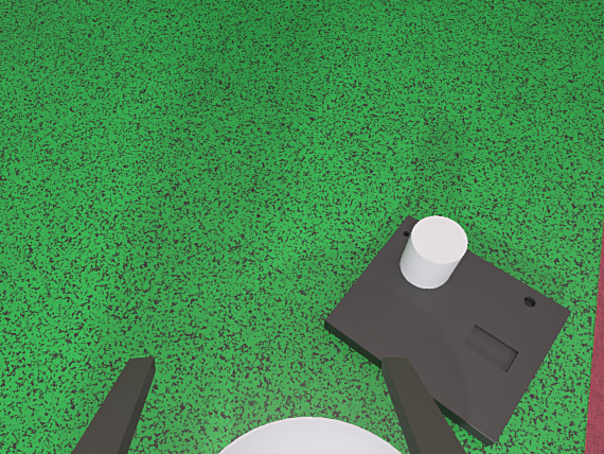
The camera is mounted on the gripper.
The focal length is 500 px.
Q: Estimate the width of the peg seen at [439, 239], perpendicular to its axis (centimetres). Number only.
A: 4
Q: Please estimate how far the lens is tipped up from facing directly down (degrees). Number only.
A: 31
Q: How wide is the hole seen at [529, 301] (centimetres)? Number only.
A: 1
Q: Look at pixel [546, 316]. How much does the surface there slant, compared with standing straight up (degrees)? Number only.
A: 90
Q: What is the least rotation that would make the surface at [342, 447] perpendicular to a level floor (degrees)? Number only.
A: 26
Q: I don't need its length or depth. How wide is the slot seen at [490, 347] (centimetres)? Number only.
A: 2
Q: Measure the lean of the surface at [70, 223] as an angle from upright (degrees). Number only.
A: 90
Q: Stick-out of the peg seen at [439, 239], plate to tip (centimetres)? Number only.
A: 5
